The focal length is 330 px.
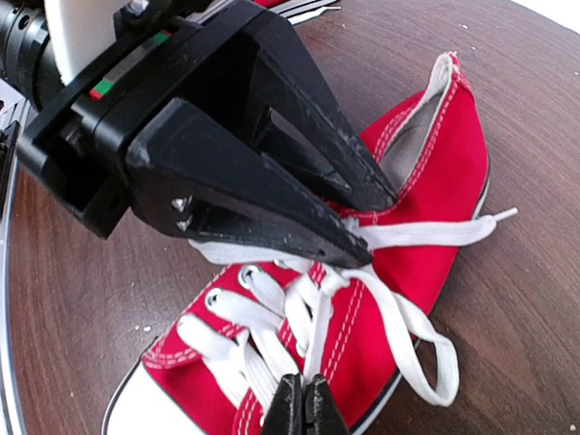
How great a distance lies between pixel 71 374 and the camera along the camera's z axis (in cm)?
15.4

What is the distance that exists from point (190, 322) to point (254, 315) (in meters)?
0.024

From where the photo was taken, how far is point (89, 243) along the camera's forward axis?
0.679 feet

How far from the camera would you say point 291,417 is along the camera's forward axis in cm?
6.8

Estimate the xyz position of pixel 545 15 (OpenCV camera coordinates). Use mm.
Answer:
(381, -302, 315)

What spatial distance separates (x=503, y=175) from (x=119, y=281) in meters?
0.255

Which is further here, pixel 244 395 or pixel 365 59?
pixel 365 59

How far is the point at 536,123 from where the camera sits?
19.8 cm

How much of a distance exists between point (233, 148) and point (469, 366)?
139mm

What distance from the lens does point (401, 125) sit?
134mm

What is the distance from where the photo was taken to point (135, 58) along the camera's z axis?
0.074 metres

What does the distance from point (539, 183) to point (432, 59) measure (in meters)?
0.156

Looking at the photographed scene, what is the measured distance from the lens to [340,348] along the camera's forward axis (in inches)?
4.60

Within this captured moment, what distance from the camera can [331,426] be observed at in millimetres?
63

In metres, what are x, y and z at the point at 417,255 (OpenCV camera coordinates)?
(0.051, 0.016, 0.125)

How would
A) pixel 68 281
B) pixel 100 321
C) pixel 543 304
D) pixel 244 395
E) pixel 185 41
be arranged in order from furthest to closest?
pixel 68 281
pixel 100 321
pixel 543 304
pixel 244 395
pixel 185 41

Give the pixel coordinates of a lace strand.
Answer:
(318,335)

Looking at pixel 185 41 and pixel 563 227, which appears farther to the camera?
pixel 563 227
